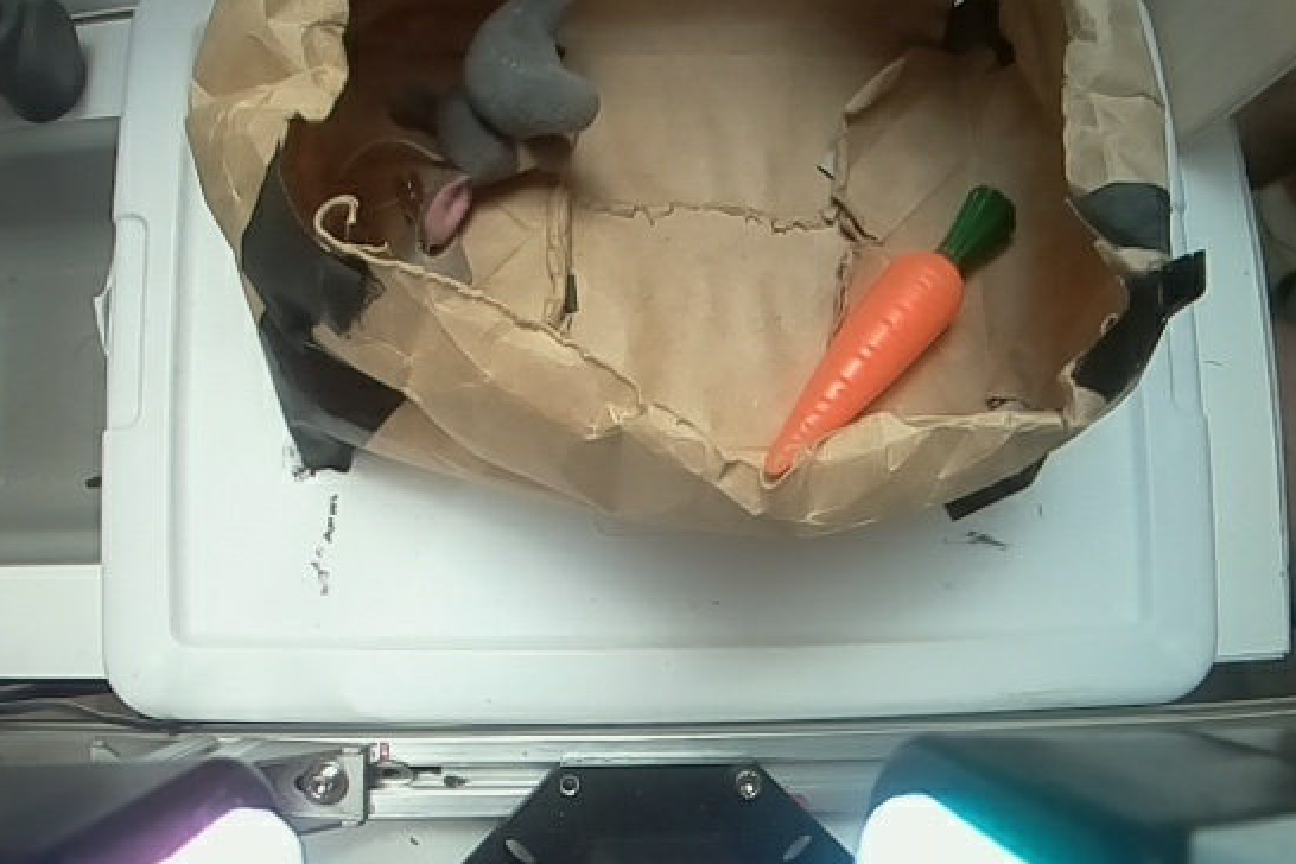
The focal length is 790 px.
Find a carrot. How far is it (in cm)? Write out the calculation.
Location: (910, 307)
Edges: (777, 438), (1010, 204)
Apparent size = √((1010 − 777)² + (438 − 204)²) = 330 px
Real size ≈ 11.8 cm
Distance = focal length × real size ÷ apparent size = 790 × 11.8 ÷ 330 = 28.2 cm
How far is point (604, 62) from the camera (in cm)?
29.4
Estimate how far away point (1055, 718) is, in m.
0.275
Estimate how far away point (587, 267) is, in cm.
28.8
